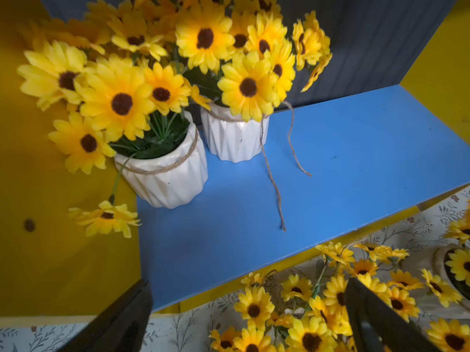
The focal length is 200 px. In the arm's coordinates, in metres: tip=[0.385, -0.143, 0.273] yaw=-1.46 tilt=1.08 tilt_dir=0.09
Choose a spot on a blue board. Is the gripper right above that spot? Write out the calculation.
Blue board: at (383, 157)
Going straight down, the gripper lands at: (242, 304)
Gap right in the image: about 0.206 m
Gap up in the image: about 0.175 m
Image right, in the arm's axes = (cos(yaw), sin(yaw)) = (cos(-1.46), sin(-1.46)) = (0.111, -0.994)
Image up, in the arm's axes = (-sin(yaw), cos(yaw)) = (0.994, 0.111)
Move = gap right * image right + gap up * image up = 0.206 * (0.111, -0.994) + 0.175 * (0.994, 0.111) = (0.197, -0.185) m
Goal = tip + move = (0.385, -0.143) + (0.197, -0.185) = (0.582, -0.328) m
Distance to move = sqrt(0.197^2 + (-0.185)^2) = 0.270 m
Lined up (within 0.02 m)? 0.270 >= 0.02, so no
